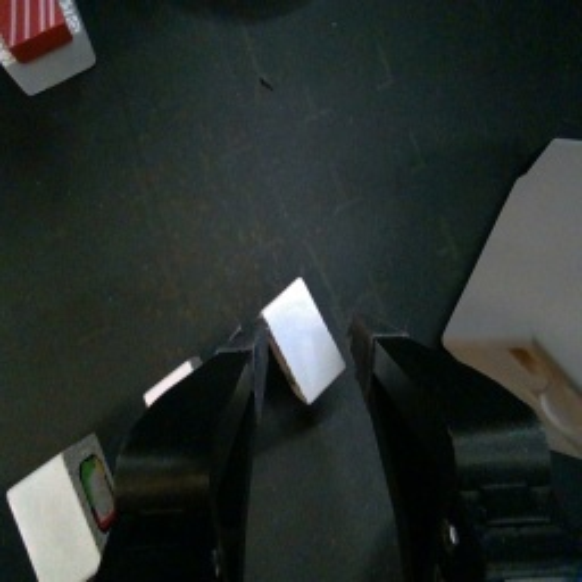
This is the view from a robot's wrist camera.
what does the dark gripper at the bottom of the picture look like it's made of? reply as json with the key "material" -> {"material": "plastic"}
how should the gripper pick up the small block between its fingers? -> squeeze gently from both sides
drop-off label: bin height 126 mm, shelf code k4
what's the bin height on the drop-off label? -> the bin height is 126 mm.
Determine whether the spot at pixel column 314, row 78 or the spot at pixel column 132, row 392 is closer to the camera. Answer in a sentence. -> The spot at pixel column 132, row 392 is nearer.
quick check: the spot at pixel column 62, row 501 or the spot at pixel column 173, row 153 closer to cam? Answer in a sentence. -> It's the spot at pixel column 62, row 501.
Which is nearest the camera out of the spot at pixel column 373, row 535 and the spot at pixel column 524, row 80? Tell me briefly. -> Should be the spot at pixel column 373, row 535.
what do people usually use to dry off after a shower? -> a towel
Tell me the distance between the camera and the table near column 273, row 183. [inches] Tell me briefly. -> Looks like 7.6 in.
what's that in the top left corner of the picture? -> it's a red striped block-like thing sitting on a pale base.
